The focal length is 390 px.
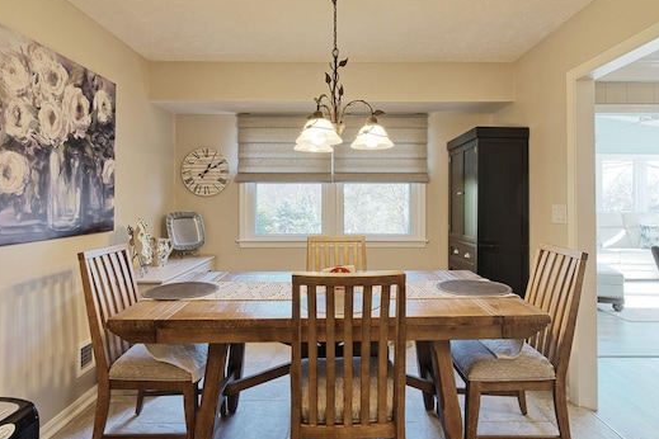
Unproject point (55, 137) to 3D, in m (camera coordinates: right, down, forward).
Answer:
(-1.51, -0.46, 2.16)

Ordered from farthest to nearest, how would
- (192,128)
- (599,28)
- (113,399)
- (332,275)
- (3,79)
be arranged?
1. (192,128)
2. (113,399)
3. (599,28)
4. (3,79)
5. (332,275)

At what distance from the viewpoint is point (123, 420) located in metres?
2.33

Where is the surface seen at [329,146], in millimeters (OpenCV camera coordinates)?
(2, -390, 2046)

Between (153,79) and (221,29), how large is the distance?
99 centimetres

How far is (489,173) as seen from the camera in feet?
9.92

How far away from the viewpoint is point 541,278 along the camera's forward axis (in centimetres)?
216

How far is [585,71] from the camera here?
2.27 meters

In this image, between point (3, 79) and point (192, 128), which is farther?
point (192, 128)

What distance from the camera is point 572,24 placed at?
2.41m

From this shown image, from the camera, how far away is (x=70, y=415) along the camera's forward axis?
7.72 ft

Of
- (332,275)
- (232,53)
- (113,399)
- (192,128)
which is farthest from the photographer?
(192,128)

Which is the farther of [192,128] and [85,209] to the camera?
[192,128]

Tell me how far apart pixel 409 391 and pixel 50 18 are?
307 centimetres

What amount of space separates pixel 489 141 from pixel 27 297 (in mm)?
3124

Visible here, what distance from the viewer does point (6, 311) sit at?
1.92 m

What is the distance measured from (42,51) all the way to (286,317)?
6.16 ft

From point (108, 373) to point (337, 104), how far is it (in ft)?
5.69

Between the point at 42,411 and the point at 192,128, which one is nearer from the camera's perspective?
the point at 42,411

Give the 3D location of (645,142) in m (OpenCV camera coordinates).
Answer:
(5.73, -1.40, 6.87)

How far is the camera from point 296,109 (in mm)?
3599

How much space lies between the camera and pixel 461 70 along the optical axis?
127 inches

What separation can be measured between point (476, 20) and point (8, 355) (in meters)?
3.23
